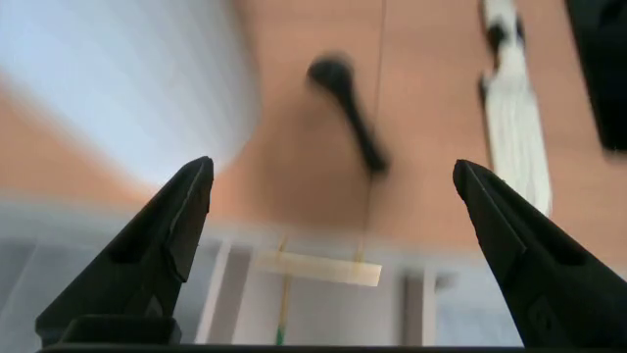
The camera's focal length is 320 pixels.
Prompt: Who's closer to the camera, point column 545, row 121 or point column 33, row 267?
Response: point column 545, row 121

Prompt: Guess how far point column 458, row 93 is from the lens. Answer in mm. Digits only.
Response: 296

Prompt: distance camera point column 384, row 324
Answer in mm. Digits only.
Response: 548

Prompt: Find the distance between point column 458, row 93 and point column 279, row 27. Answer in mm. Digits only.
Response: 202

